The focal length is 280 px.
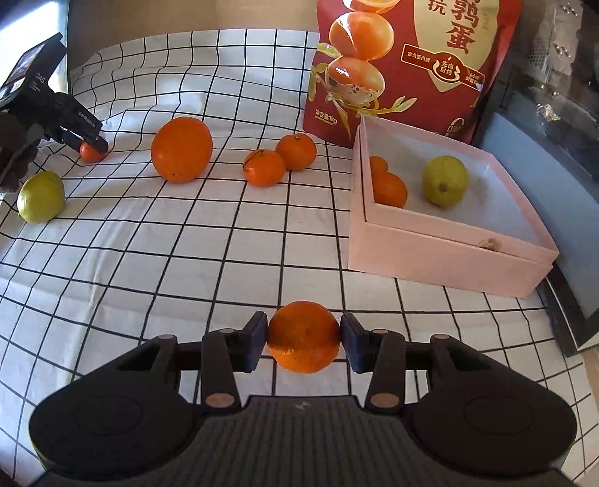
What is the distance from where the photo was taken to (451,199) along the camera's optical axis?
0.280 meters

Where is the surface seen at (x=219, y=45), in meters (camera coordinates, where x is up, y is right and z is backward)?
(0.334, -0.134, -0.345)

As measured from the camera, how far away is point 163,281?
0.653 feet

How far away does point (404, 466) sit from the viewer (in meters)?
0.036

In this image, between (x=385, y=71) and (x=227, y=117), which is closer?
(x=385, y=71)

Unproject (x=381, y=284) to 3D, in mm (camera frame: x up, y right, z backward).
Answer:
(-26, 64, -220)

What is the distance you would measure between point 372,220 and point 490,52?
0.310 metres

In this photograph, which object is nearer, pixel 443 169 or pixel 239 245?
pixel 239 245

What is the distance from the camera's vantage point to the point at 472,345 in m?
0.186

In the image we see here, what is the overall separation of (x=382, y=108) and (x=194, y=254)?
0.944 ft

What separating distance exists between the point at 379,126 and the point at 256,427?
34.4 cm

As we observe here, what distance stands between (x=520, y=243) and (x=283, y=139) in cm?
26.8

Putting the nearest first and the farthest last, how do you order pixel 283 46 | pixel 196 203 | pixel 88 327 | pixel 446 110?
pixel 88 327, pixel 196 203, pixel 446 110, pixel 283 46

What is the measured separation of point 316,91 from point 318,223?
0.740ft

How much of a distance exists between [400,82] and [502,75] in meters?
0.200

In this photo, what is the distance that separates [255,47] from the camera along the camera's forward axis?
1.146 ft

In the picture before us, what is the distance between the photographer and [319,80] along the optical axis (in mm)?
341

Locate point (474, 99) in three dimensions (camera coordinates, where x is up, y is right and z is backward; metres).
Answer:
(0.201, 0.225, -0.274)

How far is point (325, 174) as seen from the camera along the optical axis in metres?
0.327

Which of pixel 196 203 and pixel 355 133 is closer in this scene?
pixel 196 203

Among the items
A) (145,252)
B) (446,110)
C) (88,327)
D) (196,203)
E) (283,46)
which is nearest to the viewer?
(88,327)

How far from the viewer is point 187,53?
35.2 centimetres

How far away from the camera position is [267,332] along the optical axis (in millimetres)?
127
